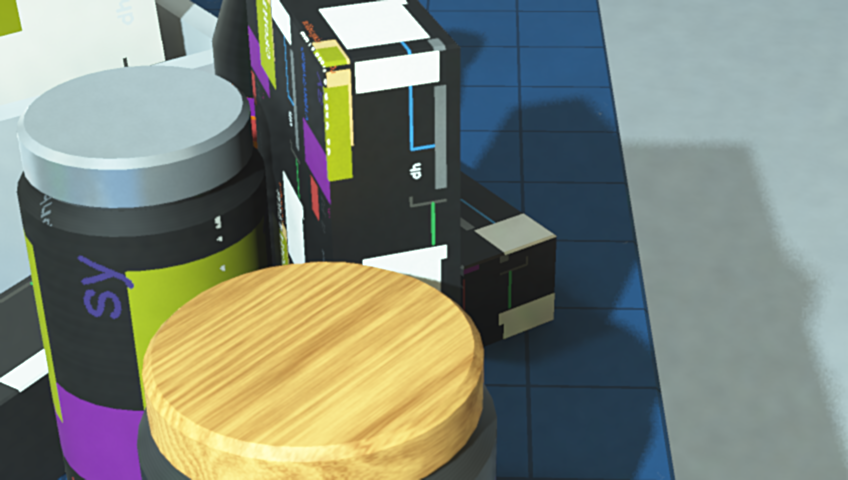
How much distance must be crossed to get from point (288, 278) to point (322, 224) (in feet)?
0.10

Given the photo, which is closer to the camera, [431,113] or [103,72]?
[431,113]

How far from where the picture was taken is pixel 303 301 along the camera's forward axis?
12.68 inches

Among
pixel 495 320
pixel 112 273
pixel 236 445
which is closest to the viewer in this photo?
pixel 236 445

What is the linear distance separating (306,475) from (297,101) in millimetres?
114

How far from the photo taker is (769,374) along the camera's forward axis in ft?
5.58

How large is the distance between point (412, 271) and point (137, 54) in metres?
0.29

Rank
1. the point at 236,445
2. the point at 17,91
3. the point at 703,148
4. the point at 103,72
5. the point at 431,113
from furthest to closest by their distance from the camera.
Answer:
the point at 703,148 → the point at 17,91 → the point at 103,72 → the point at 431,113 → the point at 236,445

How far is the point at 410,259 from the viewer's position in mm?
359

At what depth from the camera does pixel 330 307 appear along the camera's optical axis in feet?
1.05

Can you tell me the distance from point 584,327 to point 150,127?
0.753 ft

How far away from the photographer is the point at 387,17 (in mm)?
349

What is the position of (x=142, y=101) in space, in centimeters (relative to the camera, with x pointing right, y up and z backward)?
(-7.6, 3.8, -39.6)

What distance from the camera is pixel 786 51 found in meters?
2.51

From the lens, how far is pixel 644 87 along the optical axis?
239.1 centimetres

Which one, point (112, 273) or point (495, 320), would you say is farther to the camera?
point (495, 320)

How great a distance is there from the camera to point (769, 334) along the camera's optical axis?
177.2cm

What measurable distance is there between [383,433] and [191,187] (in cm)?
11.9

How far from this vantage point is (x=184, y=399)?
29.2 cm

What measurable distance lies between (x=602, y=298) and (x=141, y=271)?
244 millimetres

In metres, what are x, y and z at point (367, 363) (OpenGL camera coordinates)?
(-0.012, -0.026, -0.301)

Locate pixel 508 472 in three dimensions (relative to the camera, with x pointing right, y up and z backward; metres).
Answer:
(0.028, -0.077, -0.485)
